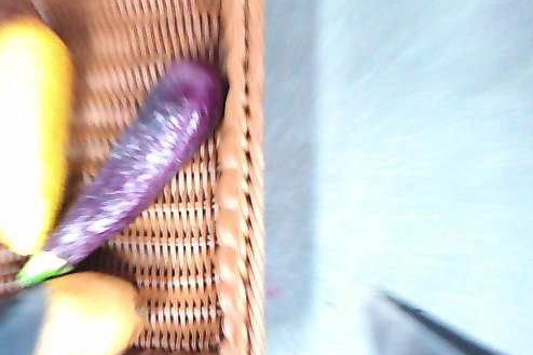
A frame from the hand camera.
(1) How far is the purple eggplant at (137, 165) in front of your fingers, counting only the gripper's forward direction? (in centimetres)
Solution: ~14.8 centimetres
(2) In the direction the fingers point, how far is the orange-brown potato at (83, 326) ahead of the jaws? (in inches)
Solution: ~4.5 inches
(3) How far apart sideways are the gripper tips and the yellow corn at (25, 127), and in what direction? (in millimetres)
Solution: left by 105 millimetres
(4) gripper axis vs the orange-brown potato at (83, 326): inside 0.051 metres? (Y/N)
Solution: N
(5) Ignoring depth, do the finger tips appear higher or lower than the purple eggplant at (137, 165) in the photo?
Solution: lower
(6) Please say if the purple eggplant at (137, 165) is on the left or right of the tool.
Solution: left
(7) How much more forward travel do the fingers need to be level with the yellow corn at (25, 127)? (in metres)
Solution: ~0.160 metres
